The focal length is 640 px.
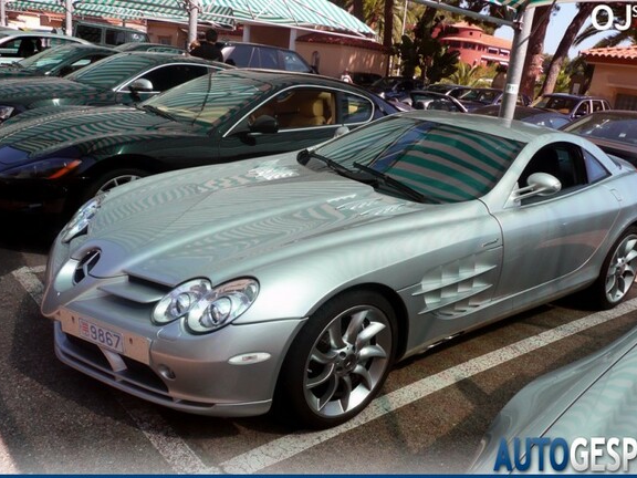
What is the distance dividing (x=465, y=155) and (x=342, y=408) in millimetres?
1752

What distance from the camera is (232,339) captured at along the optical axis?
8.29 feet

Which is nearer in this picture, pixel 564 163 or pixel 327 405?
pixel 327 405

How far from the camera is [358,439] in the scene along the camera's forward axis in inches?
114

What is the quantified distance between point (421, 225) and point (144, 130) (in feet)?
9.37

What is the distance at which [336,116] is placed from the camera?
20.1ft

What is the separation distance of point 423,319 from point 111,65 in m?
5.90

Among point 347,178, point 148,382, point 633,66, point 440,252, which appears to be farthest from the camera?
point 633,66

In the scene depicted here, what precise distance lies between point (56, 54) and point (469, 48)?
54768 millimetres

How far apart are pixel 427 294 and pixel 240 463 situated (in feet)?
3.92

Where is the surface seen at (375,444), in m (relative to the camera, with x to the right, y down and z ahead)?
(0.25, 0.91, 2.86)

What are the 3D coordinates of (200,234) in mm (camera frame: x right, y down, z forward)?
(-551, -23, 3015)

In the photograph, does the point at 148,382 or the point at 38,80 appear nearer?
the point at 148,382

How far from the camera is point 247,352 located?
2.55 metres

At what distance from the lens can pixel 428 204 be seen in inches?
138

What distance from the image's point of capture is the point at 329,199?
348cm

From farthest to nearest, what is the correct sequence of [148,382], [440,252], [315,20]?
[315,20] > [440,252] > [148,382]

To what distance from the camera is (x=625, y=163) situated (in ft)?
16.6

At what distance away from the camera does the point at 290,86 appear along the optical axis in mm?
5702

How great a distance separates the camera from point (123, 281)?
9.23 feet

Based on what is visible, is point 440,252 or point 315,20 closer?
point 440,252

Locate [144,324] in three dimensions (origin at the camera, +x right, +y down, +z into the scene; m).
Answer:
(-0.71, 0.35, 2.62)

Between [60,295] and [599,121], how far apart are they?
21.3ft
